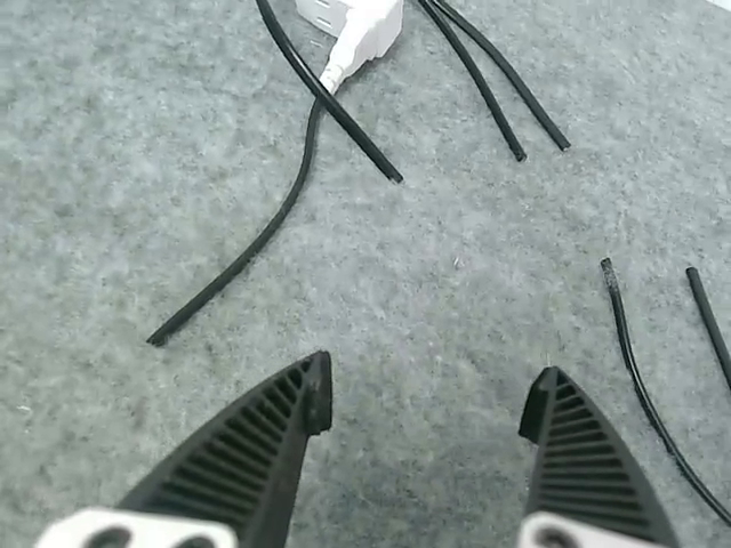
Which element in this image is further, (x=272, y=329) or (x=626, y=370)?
(x=626, y=370)

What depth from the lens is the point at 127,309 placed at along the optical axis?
0.164 m

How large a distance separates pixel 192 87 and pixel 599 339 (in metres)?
0.187

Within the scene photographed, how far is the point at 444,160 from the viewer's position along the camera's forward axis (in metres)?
0.219

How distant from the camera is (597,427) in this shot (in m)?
0.100

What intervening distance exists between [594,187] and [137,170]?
190mm

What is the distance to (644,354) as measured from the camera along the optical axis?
0.661ft

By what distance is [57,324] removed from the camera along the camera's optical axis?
0.158m

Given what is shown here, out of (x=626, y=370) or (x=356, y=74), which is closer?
(x=626, y=370)

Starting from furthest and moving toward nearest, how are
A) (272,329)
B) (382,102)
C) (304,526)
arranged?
(382,102) > (272,329) > (304,526)

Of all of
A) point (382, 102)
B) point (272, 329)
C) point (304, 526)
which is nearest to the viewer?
point (304, 526)

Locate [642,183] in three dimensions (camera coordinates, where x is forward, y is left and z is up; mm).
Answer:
(242, -125, 43)

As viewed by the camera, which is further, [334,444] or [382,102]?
[382,102]

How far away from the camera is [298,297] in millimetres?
179

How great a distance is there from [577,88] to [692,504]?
0.629 ft

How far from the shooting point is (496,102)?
0.238 metres

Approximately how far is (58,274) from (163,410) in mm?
56

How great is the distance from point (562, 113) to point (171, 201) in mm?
183

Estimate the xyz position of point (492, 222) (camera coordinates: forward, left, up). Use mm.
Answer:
(211, -48, 22)

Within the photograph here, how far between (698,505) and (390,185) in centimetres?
16.1

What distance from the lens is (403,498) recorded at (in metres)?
0.160

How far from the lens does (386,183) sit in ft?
0.679

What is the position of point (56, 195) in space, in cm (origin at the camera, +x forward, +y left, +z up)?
(17.4, 10.7, 2.7)
